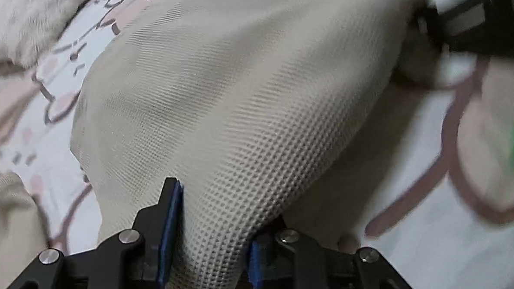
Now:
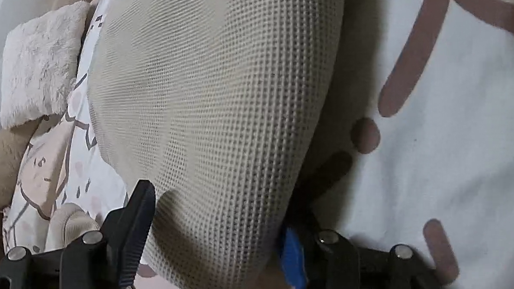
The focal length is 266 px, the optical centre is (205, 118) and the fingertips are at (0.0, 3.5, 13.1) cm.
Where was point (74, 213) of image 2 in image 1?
[16, 186]
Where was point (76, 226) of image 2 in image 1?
[14, 200]
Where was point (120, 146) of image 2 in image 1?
[101, 150]
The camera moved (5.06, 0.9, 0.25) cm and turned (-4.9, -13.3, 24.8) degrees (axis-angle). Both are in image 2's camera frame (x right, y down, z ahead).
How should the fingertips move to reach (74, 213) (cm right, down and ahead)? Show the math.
In image 1: (16, 186)
Lens distortion: too large to triangulate
Estimated depth ~ 27.1 cm
Right of the camera ~ -15.5 cm
Down from the camera ~ 11.2 cm
From the fingertips = (right, down, depth) - fingertips = (-15.5, 11.2, 27.1) - (0.0, 3.5, 13.1) = (-15.5, 7.7, 14.0) cm
If I closed now, would that point be between the fingertips? no
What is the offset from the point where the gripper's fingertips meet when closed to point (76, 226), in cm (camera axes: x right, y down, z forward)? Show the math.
In image 1: (14, 200)
Lens distortion: too large to triangulate
Estimated depth ~ 26.0 cm
Right of the camera ~ -14.8 cm
Down from the camera ~ 12.4 cm
From the fingertips = (right, down, depth) - fingertips = (-14.8, 12.4, 26.0) - (0.0, 3.5, 13.1) = (-14.8, 8.9, 12.9) cm
If I closed now, would that point be between the fingertips? no
